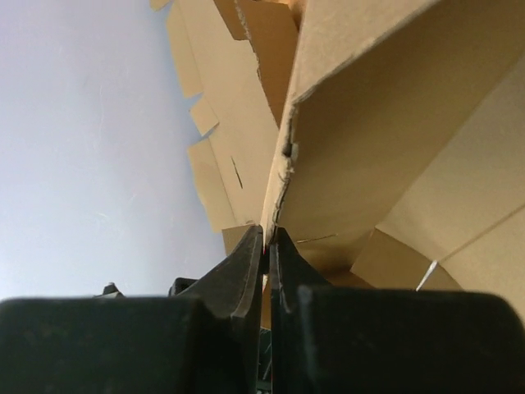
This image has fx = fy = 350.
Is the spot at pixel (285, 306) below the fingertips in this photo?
yes
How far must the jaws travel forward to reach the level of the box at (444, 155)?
about 8.1 cm
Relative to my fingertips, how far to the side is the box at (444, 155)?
right by 12.0 cm
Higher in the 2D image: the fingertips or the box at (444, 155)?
the box at (444, 155)
